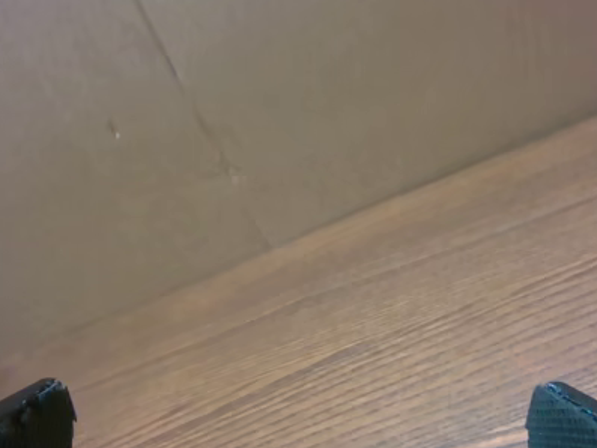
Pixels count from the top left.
- the spot at pixel (x=472, y=379) → the spot at pixel (x=157, y=259) length (centimeters): 46
- straight-line distance the spot at pixel (x=230, y=48) to the spot at pixel (x=363, y=375) (centimeters): 38
- the spot at pixel (x=157, y=259) depth (from camera) (centimeters): 66
- d(the spot at pixel (x=506, y=84), the spot at pixel (x=95, y=329)) (centimeters): 62
- camera depth of the spot at pixel (x=472, y=379) (centimeters): 32
- the spot at pixel (x=436, y=311) z distance from camera (centimeters): 40
